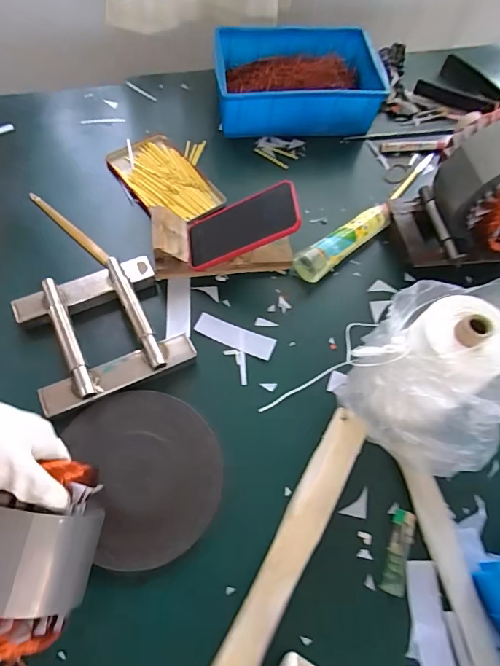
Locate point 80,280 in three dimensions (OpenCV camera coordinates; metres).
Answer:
(-0.238, -0.073, 0.580)

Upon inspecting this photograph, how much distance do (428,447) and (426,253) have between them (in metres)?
0.310

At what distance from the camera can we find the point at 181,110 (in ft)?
2.636

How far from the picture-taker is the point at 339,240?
65.5 centimetres

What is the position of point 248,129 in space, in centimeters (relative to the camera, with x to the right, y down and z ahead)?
(-0.9, -36.2, 78.1)

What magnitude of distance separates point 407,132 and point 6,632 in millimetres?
932

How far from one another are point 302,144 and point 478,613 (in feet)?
2.353

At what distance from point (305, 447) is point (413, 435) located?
12.5 centimetres

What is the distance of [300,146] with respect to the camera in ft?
2.595

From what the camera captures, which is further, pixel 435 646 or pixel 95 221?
pixel 95 221

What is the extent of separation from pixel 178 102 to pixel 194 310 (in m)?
0.454

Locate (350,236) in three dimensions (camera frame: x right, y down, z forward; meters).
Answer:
(0.144, -0.143, 0.664)

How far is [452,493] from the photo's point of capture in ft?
1.734

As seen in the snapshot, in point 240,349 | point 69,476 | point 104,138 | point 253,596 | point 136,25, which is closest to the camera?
point 69,476

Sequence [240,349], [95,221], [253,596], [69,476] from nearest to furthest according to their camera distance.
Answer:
[69,476], [253,596], [240,349], [95,221]

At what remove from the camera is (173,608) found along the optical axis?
1.444 ft

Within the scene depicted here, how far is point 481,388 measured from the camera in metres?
0.450

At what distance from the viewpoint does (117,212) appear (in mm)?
663

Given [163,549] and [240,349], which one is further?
[240,349]

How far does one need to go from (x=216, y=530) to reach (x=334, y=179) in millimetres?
594

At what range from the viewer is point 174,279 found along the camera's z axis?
63.2 centimetres

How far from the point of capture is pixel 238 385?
0.566 m

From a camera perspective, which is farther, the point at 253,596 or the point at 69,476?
the point at 253,596
